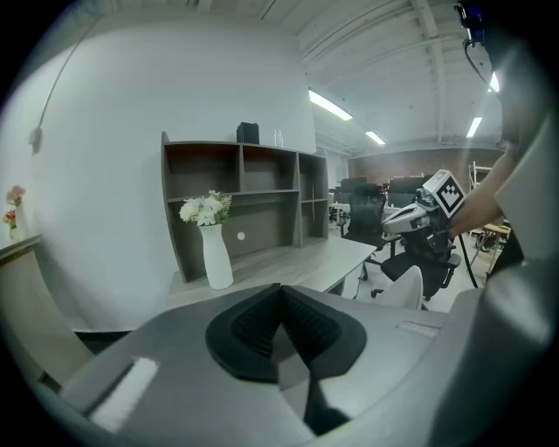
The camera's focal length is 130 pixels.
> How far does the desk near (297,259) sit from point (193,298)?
About 48.9 cm
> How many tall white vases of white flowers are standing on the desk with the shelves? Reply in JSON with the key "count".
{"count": 1}
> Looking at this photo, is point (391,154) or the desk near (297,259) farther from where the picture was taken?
Point (391,154)
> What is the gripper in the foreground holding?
Nothing
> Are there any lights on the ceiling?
Yes, there are bright lights on the ceiling.
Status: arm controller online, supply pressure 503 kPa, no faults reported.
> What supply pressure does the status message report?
503 kPa
